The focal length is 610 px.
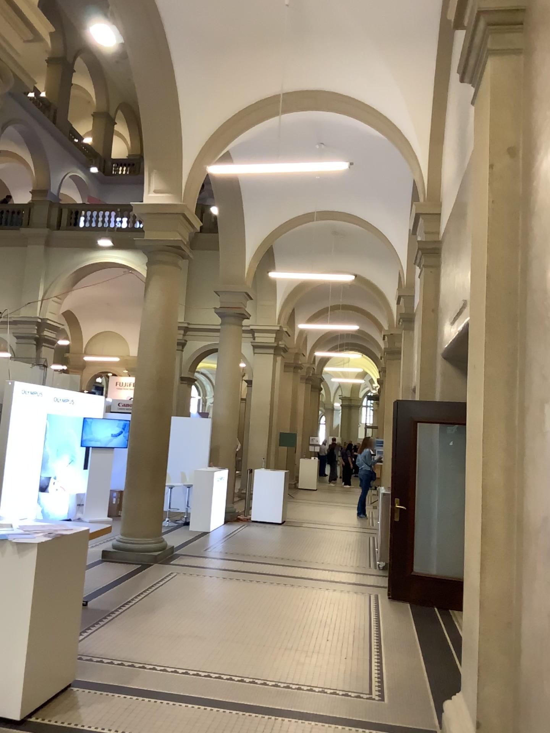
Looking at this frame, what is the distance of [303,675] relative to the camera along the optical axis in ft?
13.9

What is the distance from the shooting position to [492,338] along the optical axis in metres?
3.29

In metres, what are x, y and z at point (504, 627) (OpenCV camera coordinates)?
(1.13, 1.30, 3.02)

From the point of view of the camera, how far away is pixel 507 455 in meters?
3.19

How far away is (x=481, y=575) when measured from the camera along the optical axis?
10.4 ft

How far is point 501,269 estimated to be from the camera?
3.33 m

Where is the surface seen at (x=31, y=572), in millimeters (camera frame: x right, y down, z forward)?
(-1402, 1194, 3490)

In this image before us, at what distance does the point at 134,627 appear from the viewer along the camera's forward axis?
4934 millimetres

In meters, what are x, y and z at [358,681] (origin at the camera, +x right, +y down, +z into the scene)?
(0.56, 2.17, 4.17)

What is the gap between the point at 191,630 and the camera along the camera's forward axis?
195 inches

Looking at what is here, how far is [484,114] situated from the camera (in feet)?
11.2

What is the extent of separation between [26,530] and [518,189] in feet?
11.5

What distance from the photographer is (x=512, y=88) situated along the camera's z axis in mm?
3389

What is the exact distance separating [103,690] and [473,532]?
2.54 m
